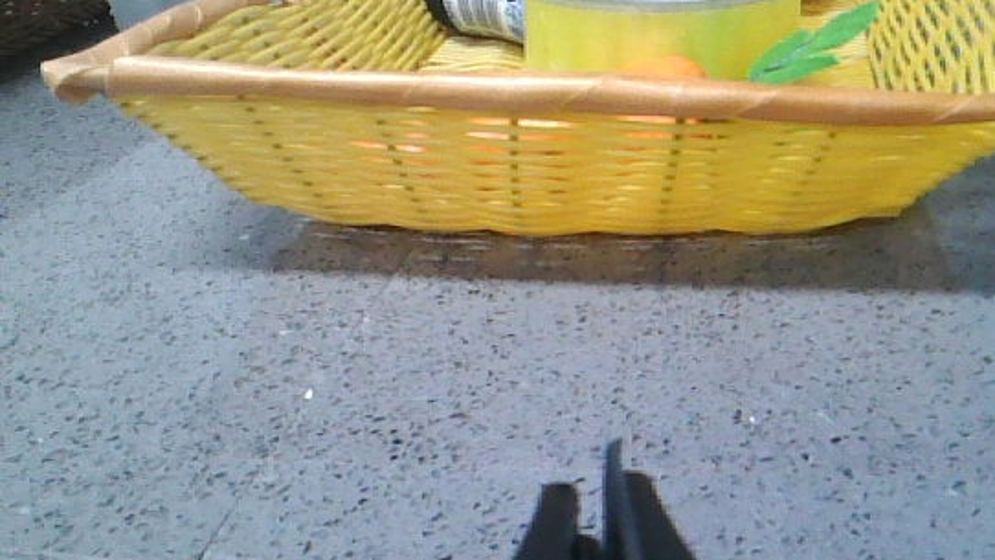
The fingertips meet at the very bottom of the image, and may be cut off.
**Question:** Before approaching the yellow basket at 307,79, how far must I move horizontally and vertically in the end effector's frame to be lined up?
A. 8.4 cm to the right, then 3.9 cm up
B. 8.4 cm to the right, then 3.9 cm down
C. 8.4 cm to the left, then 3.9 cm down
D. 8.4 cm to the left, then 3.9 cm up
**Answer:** D

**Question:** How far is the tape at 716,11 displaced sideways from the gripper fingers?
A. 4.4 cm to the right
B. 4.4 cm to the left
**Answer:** A

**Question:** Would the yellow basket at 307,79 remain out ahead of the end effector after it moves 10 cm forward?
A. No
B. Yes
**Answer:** B

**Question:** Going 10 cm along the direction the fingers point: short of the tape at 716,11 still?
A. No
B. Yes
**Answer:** B

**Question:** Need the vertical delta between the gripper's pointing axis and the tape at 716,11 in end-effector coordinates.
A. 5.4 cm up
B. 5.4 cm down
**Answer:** A

